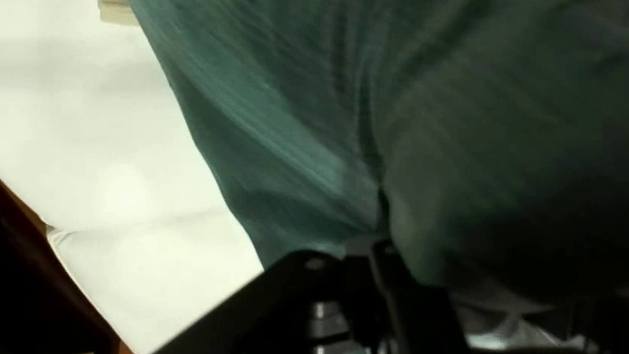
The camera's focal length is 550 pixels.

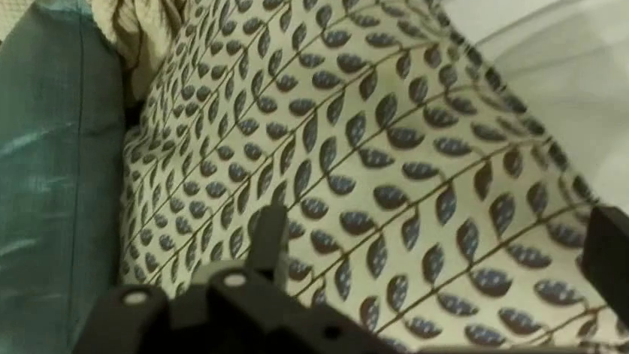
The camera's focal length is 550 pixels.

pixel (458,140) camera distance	0.28 metres
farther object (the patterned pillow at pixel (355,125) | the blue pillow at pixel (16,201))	the blue pillow
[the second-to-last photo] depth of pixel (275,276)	0.12 metres
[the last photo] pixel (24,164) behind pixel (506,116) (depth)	0.13 metres
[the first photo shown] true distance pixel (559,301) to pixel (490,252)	0.02 metres
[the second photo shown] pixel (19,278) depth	0.39 metres
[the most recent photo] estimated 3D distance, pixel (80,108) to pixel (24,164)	0.07 metres
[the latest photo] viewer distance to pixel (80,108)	0.48 metres
